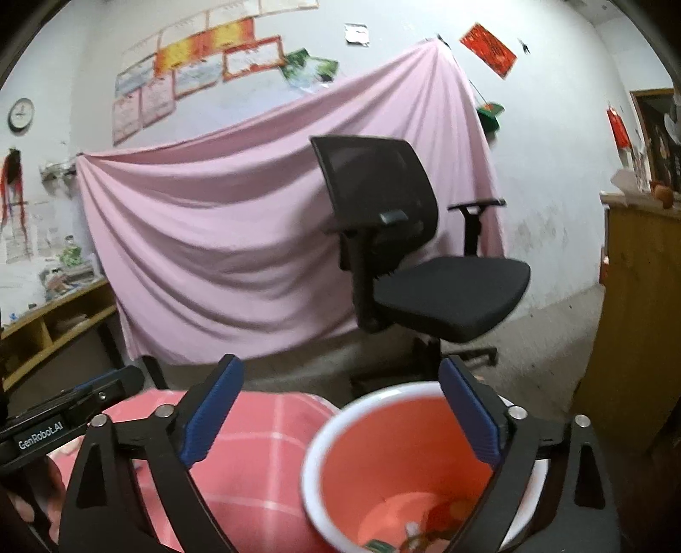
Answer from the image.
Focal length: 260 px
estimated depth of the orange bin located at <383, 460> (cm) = 35
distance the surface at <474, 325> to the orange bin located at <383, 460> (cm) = 30
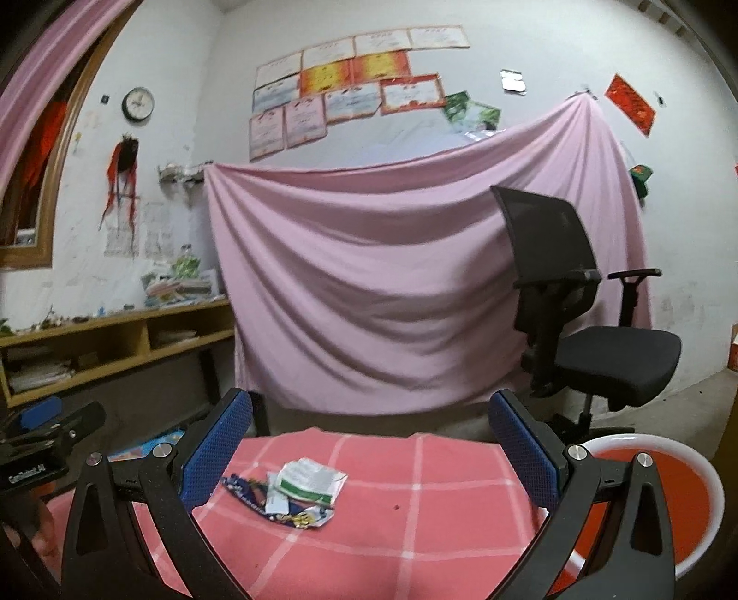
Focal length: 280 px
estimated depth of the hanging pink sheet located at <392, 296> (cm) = 98
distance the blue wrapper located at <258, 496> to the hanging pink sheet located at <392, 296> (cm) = 80
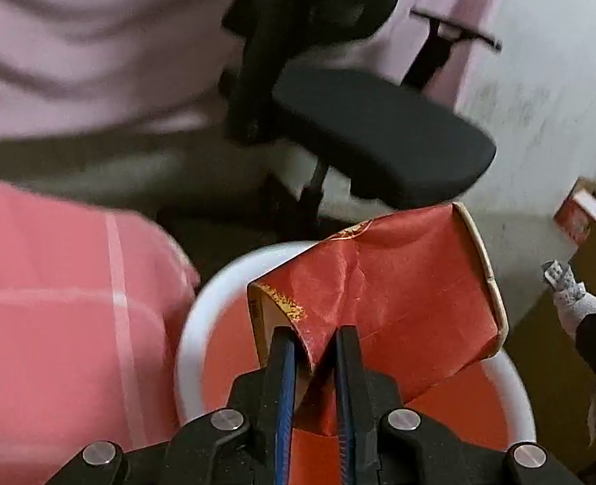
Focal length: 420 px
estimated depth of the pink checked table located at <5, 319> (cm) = 21
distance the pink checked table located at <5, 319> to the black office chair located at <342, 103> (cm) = 59
